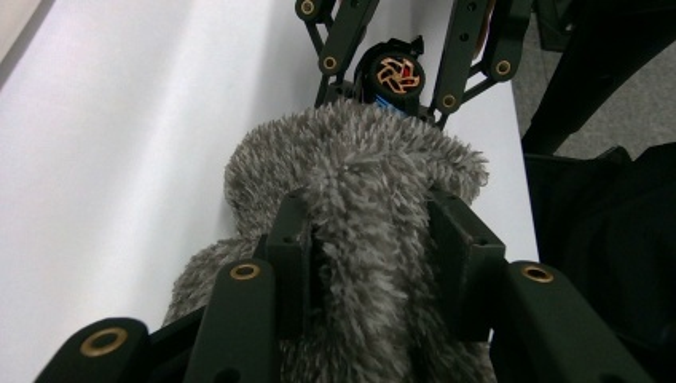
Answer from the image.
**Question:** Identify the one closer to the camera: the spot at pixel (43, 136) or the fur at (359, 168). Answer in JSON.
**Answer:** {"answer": "fur at (359, 168)"}

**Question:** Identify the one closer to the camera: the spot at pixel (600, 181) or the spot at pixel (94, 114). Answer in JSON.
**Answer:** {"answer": "spot at pixel (94, 114)"}

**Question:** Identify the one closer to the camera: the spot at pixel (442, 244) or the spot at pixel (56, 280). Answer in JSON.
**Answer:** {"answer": "spot at pixel (442, 244)"}

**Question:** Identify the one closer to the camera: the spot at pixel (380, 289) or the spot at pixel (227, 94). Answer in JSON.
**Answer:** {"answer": "spot at pixel (380, 289)"}

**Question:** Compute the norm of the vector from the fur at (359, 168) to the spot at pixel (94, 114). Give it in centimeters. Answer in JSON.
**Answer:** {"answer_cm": 17.9}

